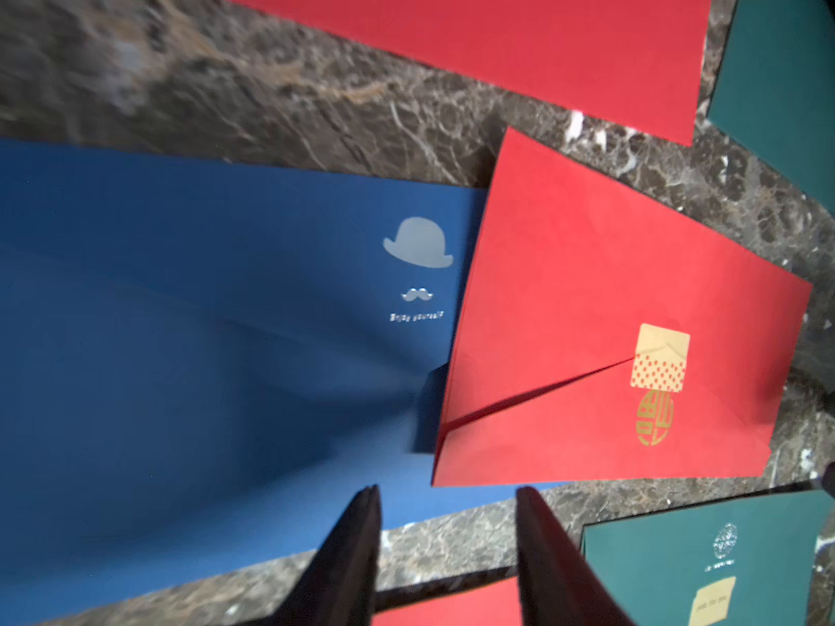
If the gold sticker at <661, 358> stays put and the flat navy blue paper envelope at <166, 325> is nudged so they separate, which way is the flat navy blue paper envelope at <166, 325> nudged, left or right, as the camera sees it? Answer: left
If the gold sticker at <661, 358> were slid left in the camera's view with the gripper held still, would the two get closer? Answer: yes
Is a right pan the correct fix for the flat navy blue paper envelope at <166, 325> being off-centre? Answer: no
